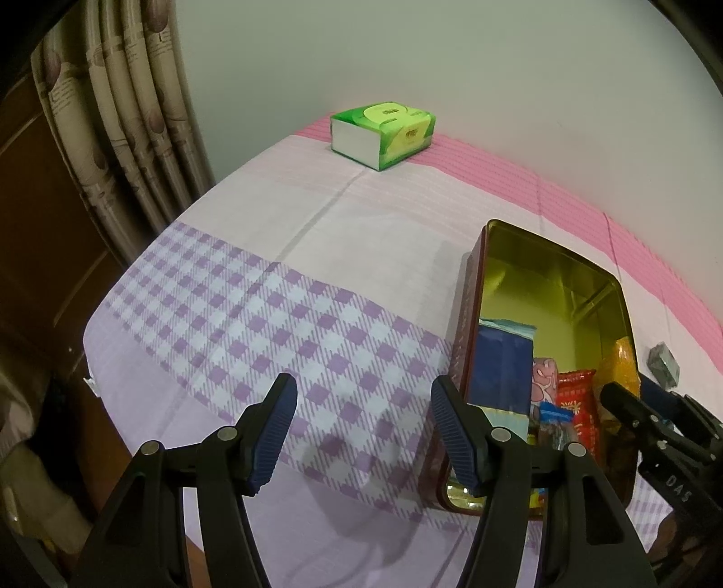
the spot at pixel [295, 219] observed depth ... 0.281 m.
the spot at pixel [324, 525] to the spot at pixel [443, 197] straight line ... 0.353 m.
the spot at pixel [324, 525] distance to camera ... 0.138 m.
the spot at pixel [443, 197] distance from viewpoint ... 0.317 m.
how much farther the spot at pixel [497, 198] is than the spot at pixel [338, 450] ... 0.164 m.
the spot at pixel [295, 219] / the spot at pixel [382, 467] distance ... 0.247 m.
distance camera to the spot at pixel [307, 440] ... 0.167 m.
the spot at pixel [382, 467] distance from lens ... 0.163 m.
